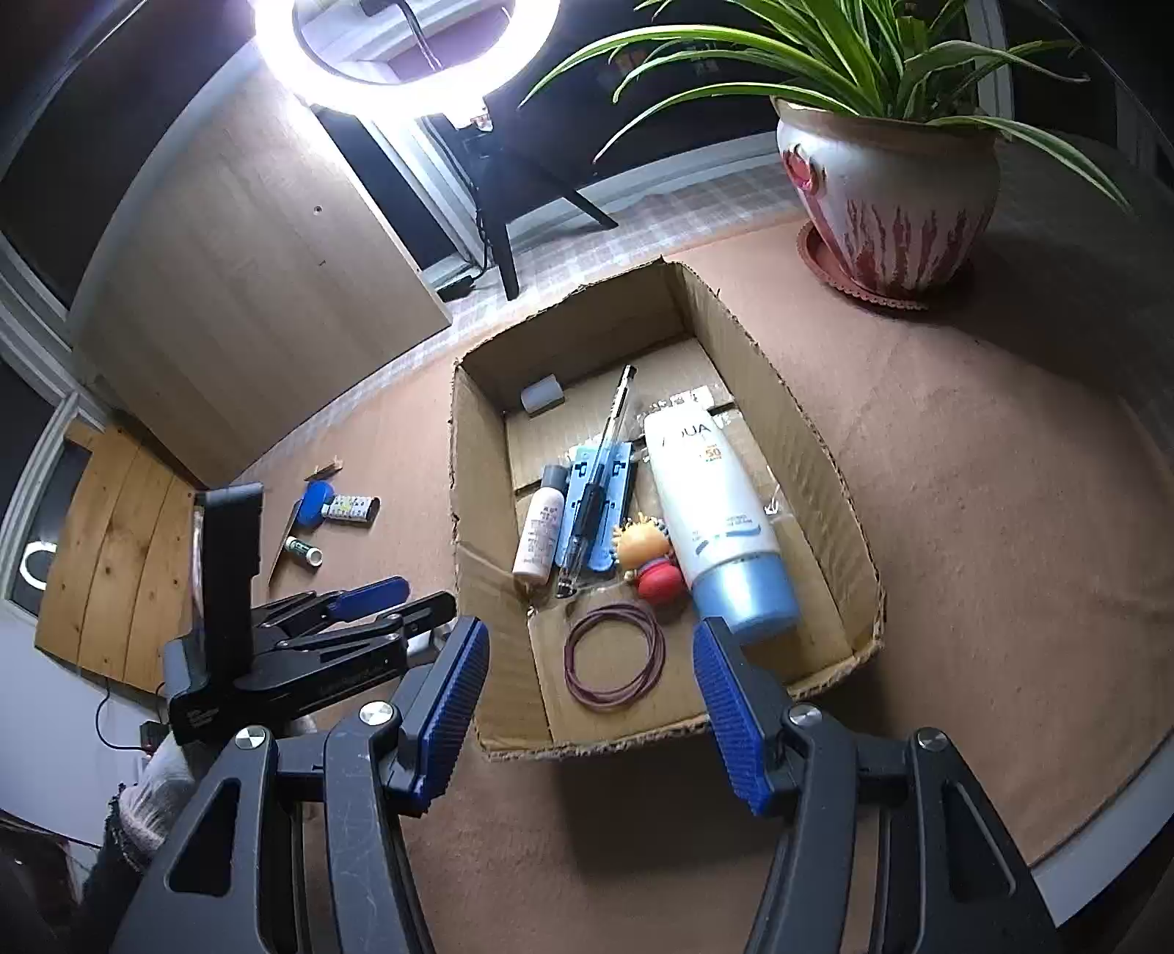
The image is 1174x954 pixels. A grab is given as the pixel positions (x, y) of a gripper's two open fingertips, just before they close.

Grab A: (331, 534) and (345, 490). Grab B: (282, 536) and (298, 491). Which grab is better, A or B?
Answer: A

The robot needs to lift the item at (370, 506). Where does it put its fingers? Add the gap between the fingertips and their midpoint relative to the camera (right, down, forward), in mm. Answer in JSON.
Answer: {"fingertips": [[317, 531], [333, 481]], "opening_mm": 56, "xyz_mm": [-268, -3, 405]}

